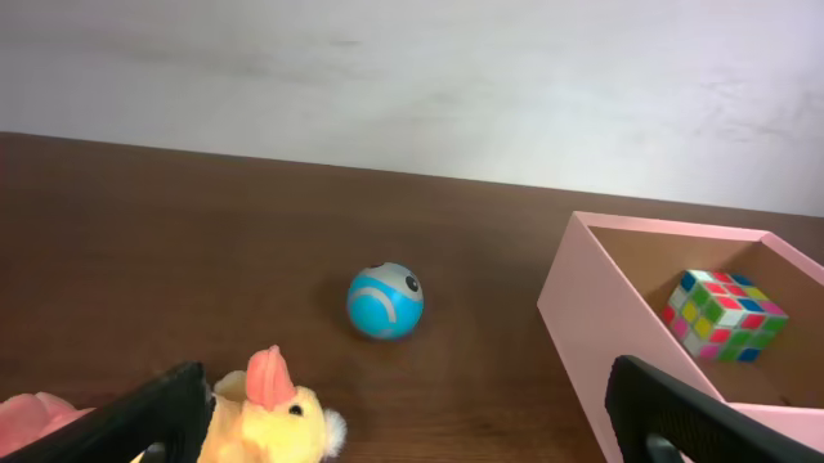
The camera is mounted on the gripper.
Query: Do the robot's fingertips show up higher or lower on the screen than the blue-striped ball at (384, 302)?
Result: Lower.
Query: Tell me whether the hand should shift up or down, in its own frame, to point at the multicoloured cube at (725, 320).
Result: Down.
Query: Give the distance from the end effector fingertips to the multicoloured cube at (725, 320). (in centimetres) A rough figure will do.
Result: 35 centimetres.
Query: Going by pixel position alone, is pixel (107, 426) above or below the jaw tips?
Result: Below.
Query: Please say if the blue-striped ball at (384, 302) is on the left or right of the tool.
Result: Left.
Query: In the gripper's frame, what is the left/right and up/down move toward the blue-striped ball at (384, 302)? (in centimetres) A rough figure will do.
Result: Left by 2 centimetres, then down by 10 centimetres.
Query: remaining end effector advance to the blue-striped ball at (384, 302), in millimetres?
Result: 174 millimetres.
